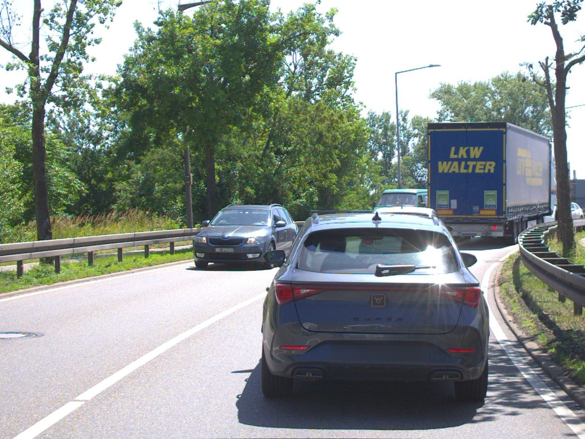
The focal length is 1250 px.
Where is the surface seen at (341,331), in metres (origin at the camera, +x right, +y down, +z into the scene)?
(0.33, 0.76, 8.59)

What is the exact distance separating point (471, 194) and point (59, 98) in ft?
59.4

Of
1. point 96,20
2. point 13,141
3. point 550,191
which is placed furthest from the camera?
point 550,191

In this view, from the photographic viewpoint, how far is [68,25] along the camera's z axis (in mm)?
25566

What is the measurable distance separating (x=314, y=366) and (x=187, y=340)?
5440 millimetres

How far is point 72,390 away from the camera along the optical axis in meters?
10.2

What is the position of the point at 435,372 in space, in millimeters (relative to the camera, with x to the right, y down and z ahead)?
(965, 1022, 8433)

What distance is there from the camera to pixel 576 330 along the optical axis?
45.6ft

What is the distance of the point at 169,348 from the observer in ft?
42.7

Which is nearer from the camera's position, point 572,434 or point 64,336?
point 572,434

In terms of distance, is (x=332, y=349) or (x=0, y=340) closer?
(x=332, y=349)

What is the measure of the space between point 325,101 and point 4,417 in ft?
170

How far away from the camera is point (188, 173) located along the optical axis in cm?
5034

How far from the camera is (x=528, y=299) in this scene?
58.8 feet

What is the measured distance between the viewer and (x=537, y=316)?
1578cm

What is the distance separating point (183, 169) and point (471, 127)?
17.4 metres

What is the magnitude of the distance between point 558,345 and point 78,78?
15.7 m

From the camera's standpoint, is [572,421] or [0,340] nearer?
[572,421]

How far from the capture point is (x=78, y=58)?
86.6 ft

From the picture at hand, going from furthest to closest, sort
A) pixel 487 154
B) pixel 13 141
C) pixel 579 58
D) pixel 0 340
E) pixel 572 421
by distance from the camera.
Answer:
pixel 487 154 → pixel 13 141 → pixel 579 58 → pixel 0 340 → pixel 572 421

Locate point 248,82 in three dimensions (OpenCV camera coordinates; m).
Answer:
(-1.31, -4.06, 37.52)

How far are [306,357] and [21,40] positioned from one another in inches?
739

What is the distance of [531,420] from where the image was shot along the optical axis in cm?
893
